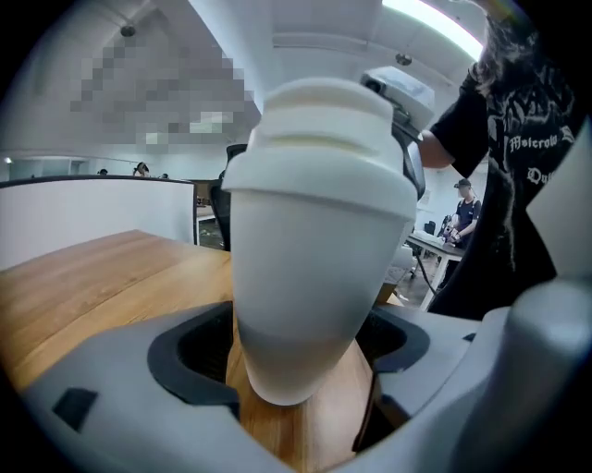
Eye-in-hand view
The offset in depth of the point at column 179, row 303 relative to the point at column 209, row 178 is -3.92 m.
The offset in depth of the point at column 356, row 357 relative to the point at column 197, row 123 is -2.62 m.
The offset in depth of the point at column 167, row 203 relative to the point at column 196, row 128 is -2.42 m.
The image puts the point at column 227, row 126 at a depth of 3.42 m.
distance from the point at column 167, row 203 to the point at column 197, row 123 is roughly 4.13 m
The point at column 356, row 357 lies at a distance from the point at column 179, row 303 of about 0.27 m.
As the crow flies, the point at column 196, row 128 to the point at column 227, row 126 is 0.95 m.
